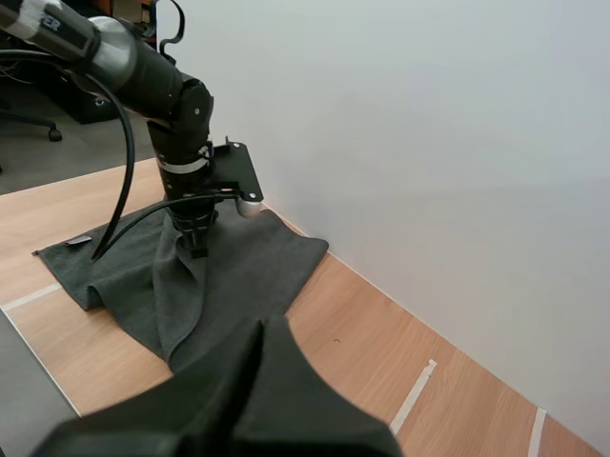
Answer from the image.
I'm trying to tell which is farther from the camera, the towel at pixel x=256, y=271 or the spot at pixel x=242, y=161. The towel at pixel x=256, y=271 is farther.
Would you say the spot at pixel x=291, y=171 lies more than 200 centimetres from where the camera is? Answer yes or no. no
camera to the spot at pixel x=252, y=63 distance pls 62.9 centimetres from the camera.
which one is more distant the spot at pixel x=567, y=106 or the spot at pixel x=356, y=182 The spot at pixel x=356, y=182 lies farther out.
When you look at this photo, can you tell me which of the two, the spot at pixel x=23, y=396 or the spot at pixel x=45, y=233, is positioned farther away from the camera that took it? Probably the spot at pixel x=45, y=233.
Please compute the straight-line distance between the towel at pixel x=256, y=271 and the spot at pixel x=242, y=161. roughly 20.2 centimetres
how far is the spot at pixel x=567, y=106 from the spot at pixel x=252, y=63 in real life Estimated: 47.0 centimetres.
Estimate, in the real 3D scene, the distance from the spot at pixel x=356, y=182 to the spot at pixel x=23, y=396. Best guess: 50.2 centimetres.
